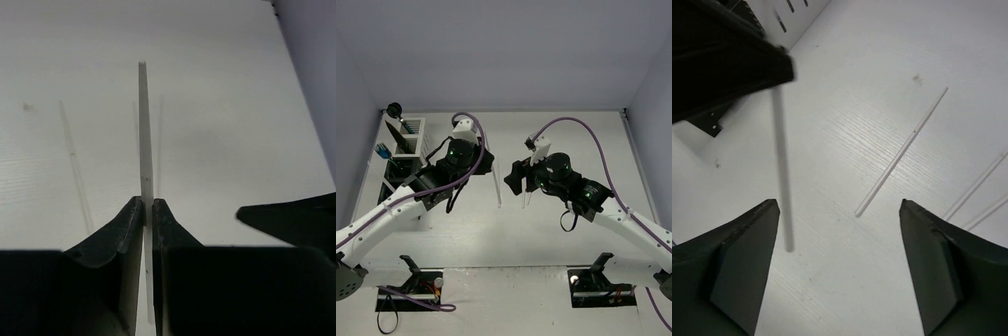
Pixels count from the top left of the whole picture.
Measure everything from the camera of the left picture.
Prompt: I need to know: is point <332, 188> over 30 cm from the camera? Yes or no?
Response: yes

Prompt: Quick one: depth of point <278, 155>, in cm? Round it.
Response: 59

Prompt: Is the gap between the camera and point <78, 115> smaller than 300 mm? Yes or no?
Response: no

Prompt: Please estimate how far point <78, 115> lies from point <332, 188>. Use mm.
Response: 582

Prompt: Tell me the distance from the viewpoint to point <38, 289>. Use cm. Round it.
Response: 4

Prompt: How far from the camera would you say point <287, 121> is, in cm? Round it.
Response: 63

